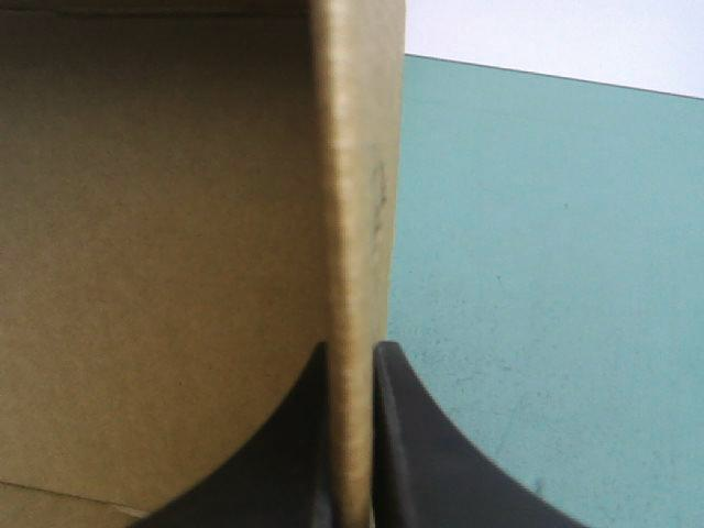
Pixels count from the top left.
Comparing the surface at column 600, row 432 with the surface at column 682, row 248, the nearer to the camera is the surface at column 600, row 432.
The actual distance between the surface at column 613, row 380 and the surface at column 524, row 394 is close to sixty-three millimetres.
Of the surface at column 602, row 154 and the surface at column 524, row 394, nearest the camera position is the surface at column 524, row 394.
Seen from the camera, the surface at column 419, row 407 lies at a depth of ninety-one millimetres.
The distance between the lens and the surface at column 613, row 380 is three hundred seventy-eight millimetres.
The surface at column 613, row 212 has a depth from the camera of four hundred thirty-nine millimetres.
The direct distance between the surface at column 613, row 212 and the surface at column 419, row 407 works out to four hundred three millimetres.
